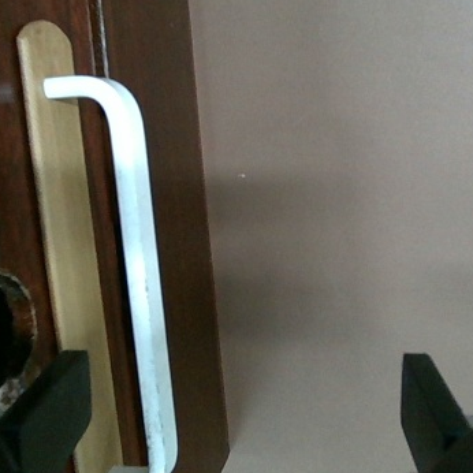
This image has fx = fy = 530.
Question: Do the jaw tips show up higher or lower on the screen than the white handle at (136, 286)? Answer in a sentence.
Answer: In the 2D image, the jaw tips appear lower than the white handle at (136, 286).

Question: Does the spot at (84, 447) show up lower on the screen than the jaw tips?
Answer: Yes.

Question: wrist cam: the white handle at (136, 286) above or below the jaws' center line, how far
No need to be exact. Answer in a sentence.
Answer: In gripper coordinates, the vertical delta from the gripper's pointing axis to the white handle at (136, 286) is 2 centimeters up.

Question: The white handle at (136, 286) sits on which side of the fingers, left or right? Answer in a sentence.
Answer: Measured against the claw, the white handle at (136, 286) lies left.

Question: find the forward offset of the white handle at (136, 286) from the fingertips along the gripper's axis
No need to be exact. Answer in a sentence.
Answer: Moving straight along its axis, the tool tip reaches the level of the white handle at (136, 286) after 3 centimeters.

